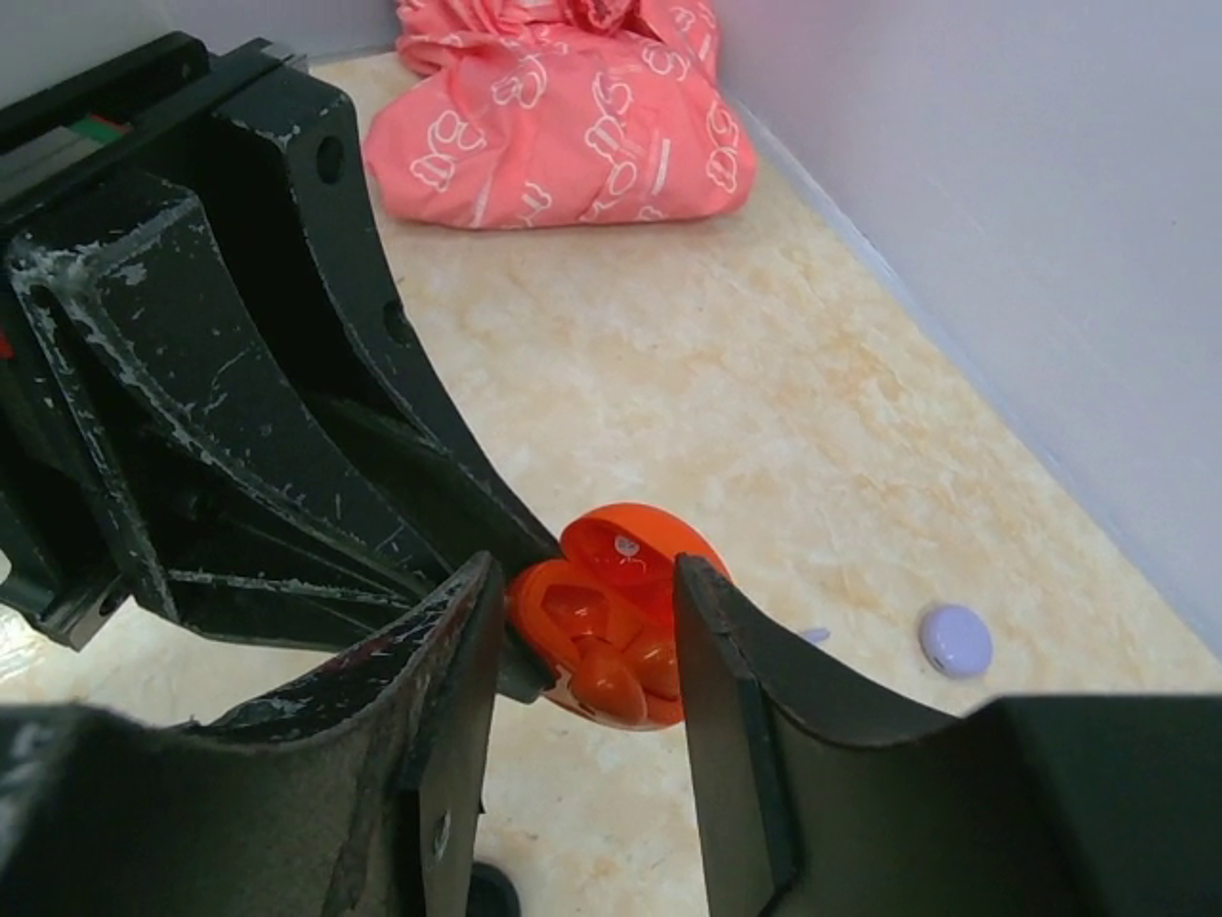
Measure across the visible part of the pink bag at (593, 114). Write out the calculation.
True size ≈ 26.5 cm
Endpoints: (377, 114), (734, 114)
Size in pixels = 734 - 377 = 357 px
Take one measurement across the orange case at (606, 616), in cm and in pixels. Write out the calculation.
True size ≈ 4.9 cm
Endpoints: (577, 713), (641, 505)
Size in pixels = √((641 - 577)² + (713 - 505)²) = 218 px
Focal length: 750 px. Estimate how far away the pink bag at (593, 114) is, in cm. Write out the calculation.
Distance from the camera = focal length · true size / size in pixels = 750 · 26.5 / 357 = 55.7 cm
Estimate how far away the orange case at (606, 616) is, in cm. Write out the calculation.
Distance from the camera = focal length · true size / size in pixels = 750 · 4.9 / 218 = 16.9 cm
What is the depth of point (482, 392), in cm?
49.5
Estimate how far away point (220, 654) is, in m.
0.38
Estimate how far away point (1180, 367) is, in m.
0.54
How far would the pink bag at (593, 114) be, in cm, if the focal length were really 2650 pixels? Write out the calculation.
Distance from the camera = focal length · true size / size in pixels = 2650 · 26.5 / 357 = 196.7 cm
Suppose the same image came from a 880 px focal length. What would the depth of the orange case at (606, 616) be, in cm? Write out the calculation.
Distance from the camera = focal length · true size / size in pixels = 880 · 4.9 / 218 = 19.8 cm
